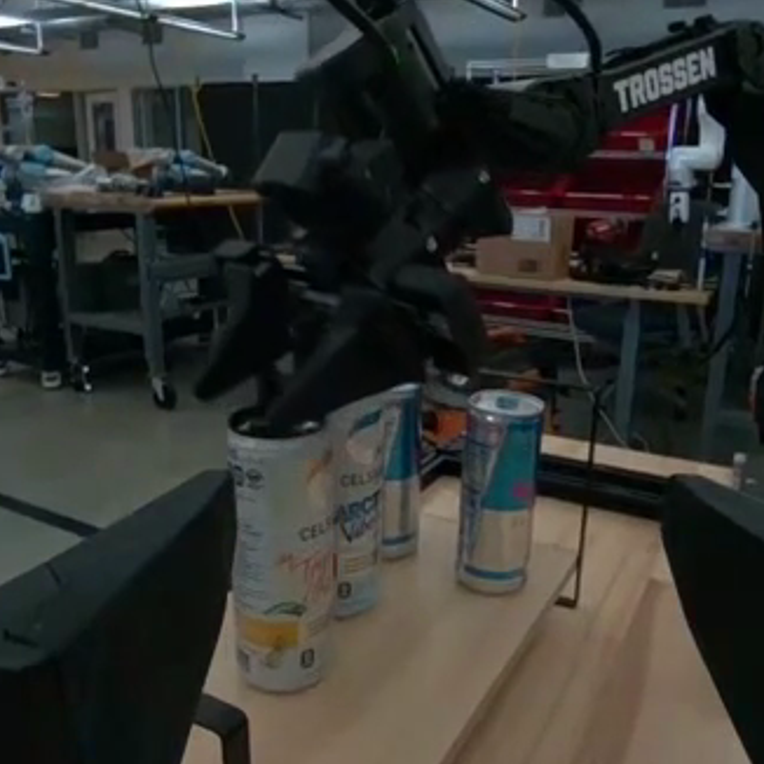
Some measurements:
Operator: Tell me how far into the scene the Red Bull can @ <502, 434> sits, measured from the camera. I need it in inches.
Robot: 19.7
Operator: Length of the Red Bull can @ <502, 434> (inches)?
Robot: 5.6
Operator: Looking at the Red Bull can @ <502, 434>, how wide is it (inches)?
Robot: 1.9
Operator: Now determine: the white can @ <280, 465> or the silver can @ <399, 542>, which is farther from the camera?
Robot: silver can
